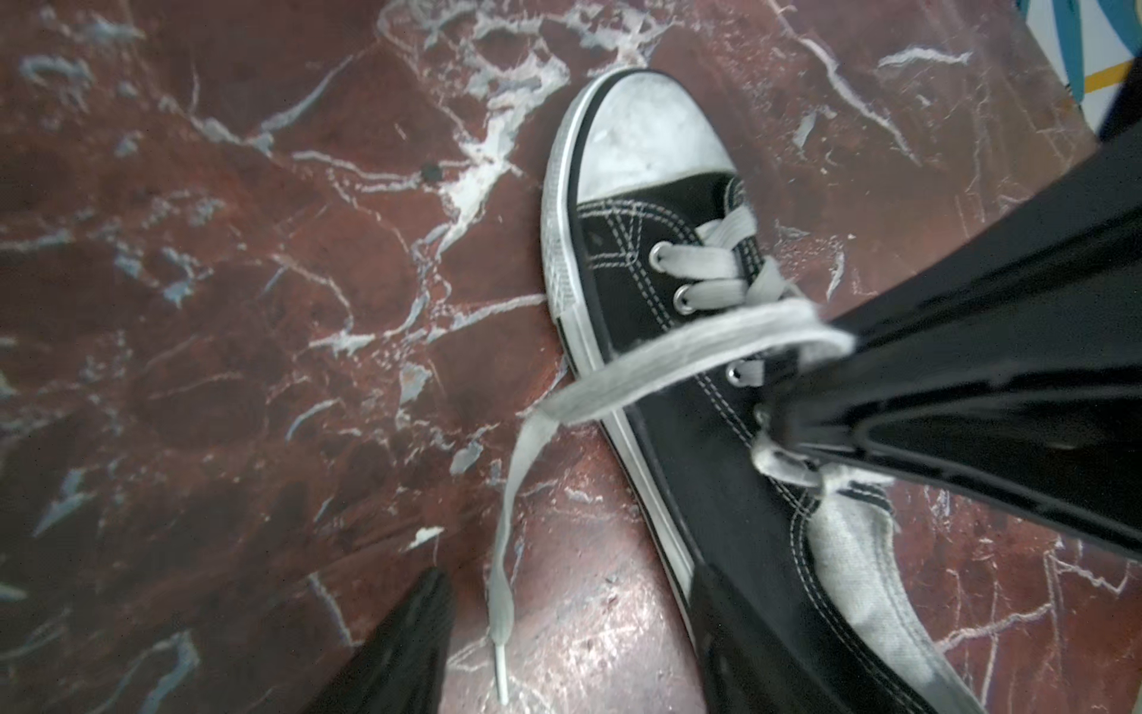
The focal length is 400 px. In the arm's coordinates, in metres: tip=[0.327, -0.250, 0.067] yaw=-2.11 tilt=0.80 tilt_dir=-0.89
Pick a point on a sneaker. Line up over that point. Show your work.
Sneaker: pixel (675, 310)
Where the gripper would land: (521, 546)
Error right in the image: about 0.049 m
Error up in the image: about 0.077 m
Image right, in the arm's axes = (cos(yaw), sin(yaw)) = (cos(-2.11), sin(-2.11)) = (-0.513, -0.858)
Image up, in the arm's axes = (-sin(yaw), cos(yaw)) = (0.858, -0.513)
Move = error right * image right + error up * image up = 0.049 * (-0.513, -0.858) + 0.077 * (0.858, -0.513) = (0.041, -0.082) m
Target = tip + move = (0.327, -0.250) + (0.041, -0.082) = (0.368, -0.332) m
Distance to move = sqrt(0.041^2 + (-0.082)^2) = 0.092 m
Lined up already (within 0.02 m)? 0.092 >= 0.02, so no
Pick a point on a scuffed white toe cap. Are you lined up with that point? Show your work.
Scuffed white toe cap: pixel (652, 140)
Where the gripper would land: (521, 546)
Error right in the image: about 0.035 m
Error up in the image: about 0.134 m
Image right, in the arm's axes = (cos(yaw), sin(yaw)) = (cos(-2.11), sin(-2.11)) = (-0.513, -0.858)
Image up, in the arm's axes = (-sin(yaw), cos(yaw)) = (0.858, -0.513)
Move = error right * image right + error up * image up = 0.035 * (-0.513, -0.858) + 0.134 * (0.858, -0.513) = (0.097, -0.099) m
Target = tip + move = (0.327, -0.250) + (0.097, -0.099) = (0.424, -0.349) m
Distance to move = sqrt(0.097^2 + (-0.099)^2) = 0.139 m
Lined up (within 0.02 m)? 0.139 >= 0.02, so no
